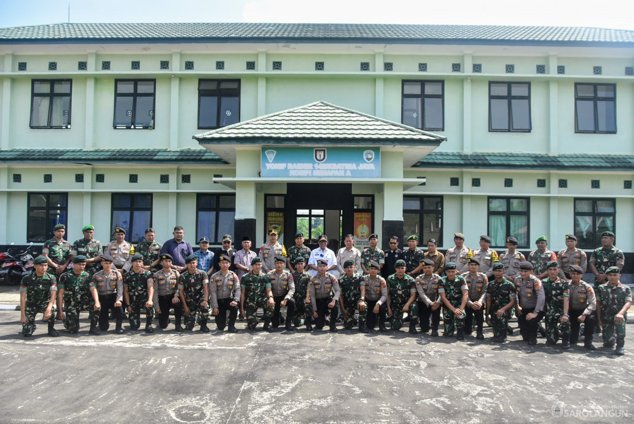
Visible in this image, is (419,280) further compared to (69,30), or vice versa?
(69,30)

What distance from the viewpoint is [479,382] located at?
5.57 m

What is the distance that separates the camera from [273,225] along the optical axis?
13.8m

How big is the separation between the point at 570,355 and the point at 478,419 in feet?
11.1

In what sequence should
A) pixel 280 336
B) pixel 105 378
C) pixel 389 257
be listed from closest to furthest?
pixel 105 378
pixel 280 336
pixel 389 257

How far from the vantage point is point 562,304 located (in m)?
7.89

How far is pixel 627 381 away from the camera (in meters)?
5.78

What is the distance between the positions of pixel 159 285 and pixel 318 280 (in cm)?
294

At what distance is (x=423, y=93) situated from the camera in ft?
48.2

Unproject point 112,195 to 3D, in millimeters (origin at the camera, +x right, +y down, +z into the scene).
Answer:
(-6447, -532, 14469)

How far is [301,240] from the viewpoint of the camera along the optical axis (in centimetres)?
955

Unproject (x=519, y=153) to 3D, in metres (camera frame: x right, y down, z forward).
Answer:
(6.36, -1.85, 14.38)

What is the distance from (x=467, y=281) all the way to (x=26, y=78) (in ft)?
49.0

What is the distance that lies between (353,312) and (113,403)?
4885mm

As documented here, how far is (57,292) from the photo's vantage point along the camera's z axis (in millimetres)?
8148

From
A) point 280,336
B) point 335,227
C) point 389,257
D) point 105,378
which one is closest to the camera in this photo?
point 105,378

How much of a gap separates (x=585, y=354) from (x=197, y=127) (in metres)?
12.0

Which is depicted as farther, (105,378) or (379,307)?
(379,307)

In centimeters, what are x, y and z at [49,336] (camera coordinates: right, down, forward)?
(-453, 211, 778)

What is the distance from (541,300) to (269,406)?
17.7 feet

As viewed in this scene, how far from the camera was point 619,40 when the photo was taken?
14.4 metres

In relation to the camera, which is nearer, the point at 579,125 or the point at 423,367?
the point at 423,367

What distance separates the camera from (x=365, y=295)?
28.4ft
